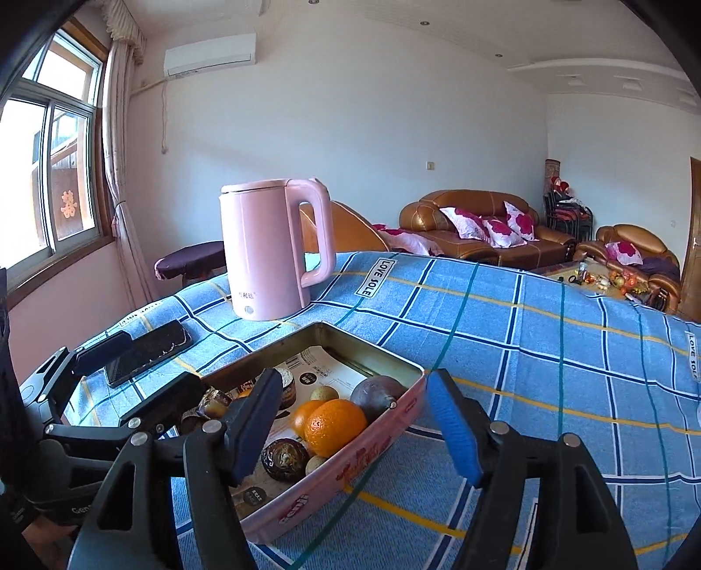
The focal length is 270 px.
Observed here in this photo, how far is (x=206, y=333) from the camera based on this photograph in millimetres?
376

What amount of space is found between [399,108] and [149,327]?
272.1cm

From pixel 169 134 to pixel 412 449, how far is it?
8.221ft

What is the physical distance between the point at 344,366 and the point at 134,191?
240.2 cm

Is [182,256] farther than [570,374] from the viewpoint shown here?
Yes

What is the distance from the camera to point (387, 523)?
0.138 m

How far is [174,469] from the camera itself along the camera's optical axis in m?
0.060

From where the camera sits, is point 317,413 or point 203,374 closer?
point 317,413

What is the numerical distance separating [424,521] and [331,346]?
219mm

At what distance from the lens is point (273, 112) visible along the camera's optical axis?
1761 mm

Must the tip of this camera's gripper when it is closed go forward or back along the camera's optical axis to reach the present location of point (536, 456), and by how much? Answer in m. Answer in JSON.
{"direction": "back", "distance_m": 0.067}

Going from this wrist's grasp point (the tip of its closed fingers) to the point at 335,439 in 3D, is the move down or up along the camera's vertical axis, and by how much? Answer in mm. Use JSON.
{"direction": "down", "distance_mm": 56}

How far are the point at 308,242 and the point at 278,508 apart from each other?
3.853 ft

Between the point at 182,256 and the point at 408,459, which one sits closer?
the point at 408,459

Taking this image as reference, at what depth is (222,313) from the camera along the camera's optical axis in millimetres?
425

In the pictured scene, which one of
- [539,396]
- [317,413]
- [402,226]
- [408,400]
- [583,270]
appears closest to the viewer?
[317,413]

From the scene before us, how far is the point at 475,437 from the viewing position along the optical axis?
0.072 m

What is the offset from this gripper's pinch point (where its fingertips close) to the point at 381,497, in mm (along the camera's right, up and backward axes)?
(19, -107, -29)

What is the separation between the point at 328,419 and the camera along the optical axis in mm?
171

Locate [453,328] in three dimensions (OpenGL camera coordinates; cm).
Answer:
(13.3, -3.6, -34.1)

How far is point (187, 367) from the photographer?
0.945ft

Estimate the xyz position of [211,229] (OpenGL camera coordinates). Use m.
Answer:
(-1.183, 0.607, -1.963)

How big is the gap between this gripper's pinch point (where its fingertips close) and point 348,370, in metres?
0.169

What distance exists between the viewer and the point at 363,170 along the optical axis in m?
2.252

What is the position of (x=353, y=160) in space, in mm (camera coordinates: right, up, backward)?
(-4, 1267, -2183)

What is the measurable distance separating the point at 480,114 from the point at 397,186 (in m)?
1.577

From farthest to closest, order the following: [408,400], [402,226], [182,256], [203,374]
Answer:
[402,226] > [182,256] > [203,374] > [408,400]
